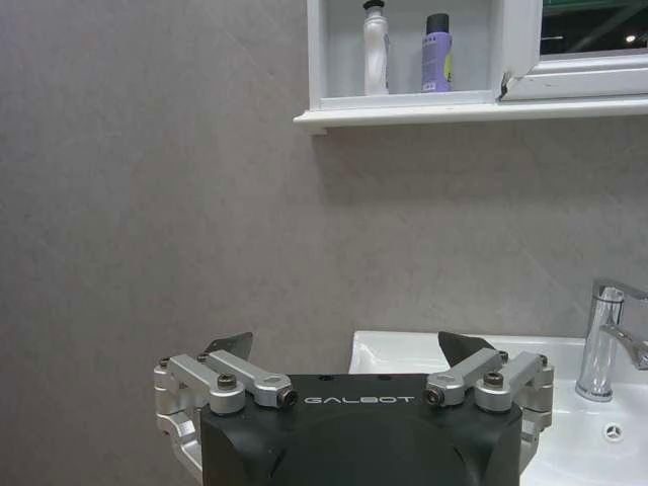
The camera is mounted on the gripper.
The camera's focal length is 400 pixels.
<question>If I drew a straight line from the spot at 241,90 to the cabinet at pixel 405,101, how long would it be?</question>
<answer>~12 in</answer>
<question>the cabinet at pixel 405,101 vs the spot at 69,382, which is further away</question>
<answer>the spot at 69,382</answer>
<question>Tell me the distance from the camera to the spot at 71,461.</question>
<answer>~37 in</answer>
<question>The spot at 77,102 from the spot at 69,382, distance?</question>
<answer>~24 in</answer>
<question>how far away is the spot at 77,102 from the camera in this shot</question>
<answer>~31 in</answer>
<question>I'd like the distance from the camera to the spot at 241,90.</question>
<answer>~29 in</answer>
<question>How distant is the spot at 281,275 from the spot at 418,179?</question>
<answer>~12 in</answer>
